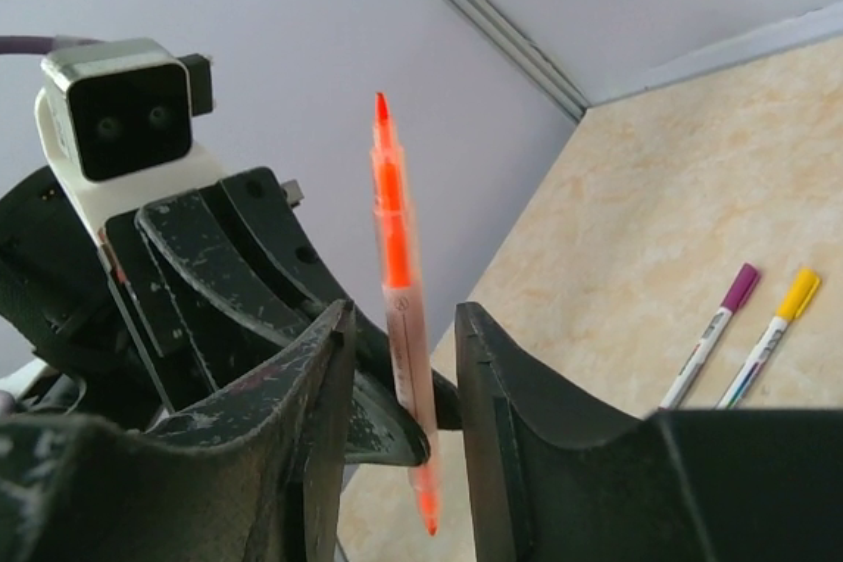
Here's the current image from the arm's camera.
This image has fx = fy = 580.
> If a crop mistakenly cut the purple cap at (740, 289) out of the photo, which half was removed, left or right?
Right.
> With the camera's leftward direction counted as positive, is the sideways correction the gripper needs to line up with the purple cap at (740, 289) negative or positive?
Negative.
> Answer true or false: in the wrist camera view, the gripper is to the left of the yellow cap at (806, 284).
True.
